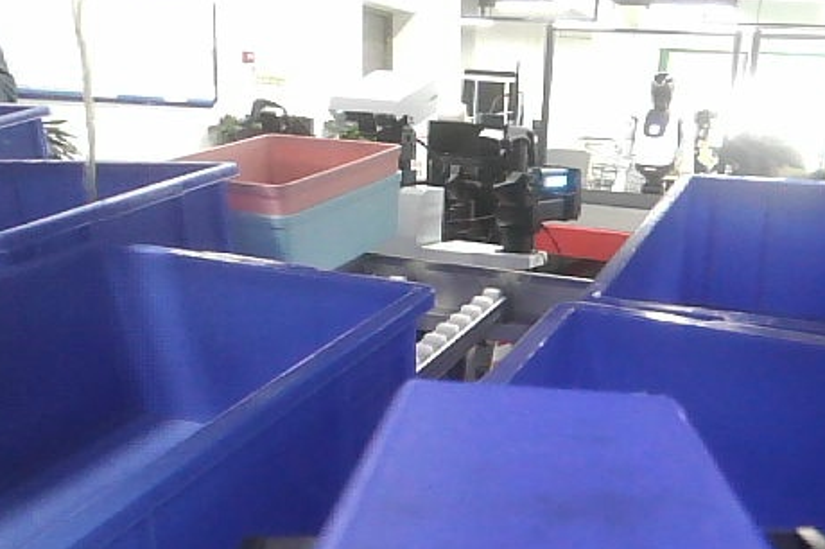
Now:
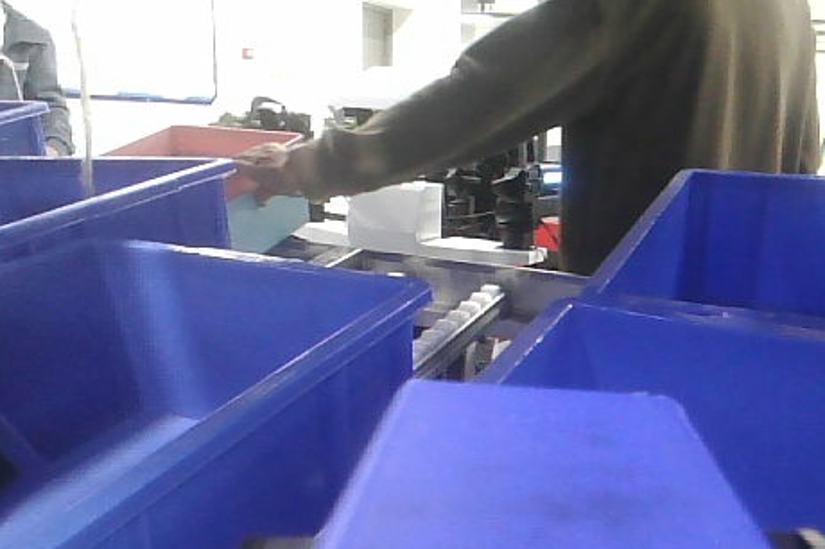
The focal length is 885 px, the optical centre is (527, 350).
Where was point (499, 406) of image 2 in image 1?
moved
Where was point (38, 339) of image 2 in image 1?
[43, 342]
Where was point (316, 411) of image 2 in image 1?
[320, 414]
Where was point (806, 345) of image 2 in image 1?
[807, 349]
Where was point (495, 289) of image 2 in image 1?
[497, 293]
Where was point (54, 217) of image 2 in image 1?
[60, 221]
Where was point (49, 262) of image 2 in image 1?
[54, 266]
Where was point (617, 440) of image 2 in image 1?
moved
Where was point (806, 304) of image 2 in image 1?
[806, 308]
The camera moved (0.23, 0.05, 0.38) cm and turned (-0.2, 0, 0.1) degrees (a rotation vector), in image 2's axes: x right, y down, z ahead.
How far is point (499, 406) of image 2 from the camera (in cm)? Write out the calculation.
In image 1: it moved, so can't triangulate
Estimated depth ≈ 11.3 cm
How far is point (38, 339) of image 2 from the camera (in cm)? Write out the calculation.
In image 1: (43, 342)
Lens distortion: small
Without the rotation = (43, 342) rotated by (0.2, 0, -0.1) degrees = (43, 340)
Shift in x = 43 - 38 = 5 px, too small to triangulate
Estimated depth ≈ 76.4 cm
